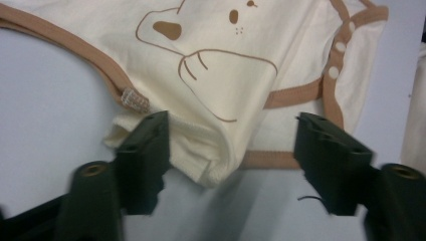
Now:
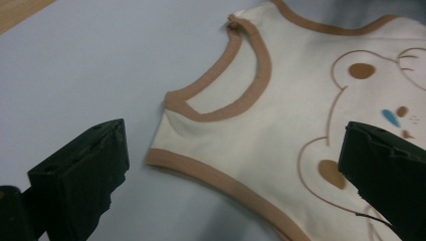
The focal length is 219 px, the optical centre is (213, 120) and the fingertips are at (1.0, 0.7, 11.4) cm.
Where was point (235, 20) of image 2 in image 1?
out of view
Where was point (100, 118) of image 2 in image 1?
out of view
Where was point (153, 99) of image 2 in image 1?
out of view
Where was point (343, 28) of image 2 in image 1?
out of view
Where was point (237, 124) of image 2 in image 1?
out of view
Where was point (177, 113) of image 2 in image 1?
out of view
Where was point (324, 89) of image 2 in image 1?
out of view
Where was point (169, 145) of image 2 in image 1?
[9, 3]
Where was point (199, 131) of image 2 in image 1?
out of view
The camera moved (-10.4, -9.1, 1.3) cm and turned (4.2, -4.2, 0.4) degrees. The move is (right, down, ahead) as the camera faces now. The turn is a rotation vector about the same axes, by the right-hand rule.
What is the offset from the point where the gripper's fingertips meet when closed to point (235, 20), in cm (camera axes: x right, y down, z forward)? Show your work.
Match in image 1: out of view, so can't triangulate
Depth ≈ 22.0 cm
Right of the camera = (x − centre x) × depth / focal length = (235 − 213) × 22.0 / 219 = 2.2 cm
Down from the camera = (y − centre y) × depth / focal length = (20 − 120) × 22.0 / 219 = -10.0 cm
From the fingertips = (right, down, depth) − fingertips = (2.2, -10.0, 22.0) − (1.0, 0.7, 11.4) = (1.2, -10.7, 10.6) cm
Is that point where the fingertips would close? no
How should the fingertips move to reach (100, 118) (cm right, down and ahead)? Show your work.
Match in image 1: out of view, so can't triangulate
Depth ≈ 17.1 cm
Right of the camera = (x − centre x) × depth / focal length = (100 − 213) × 17.1 / 219 = -8.8 cm
Down from the camera = (y − centre y) × depth / focal length = (118 − 120) × 17.1 / 219 = -0.2 cm
From the fingertips = (right, down, depth) − fingertips = (-8.8, -0.2, 17.1) − (1.0, 0.7, 11.4) = (-9.8, -0.9, 5.7) cm
Is that point where the fingertips would close? no
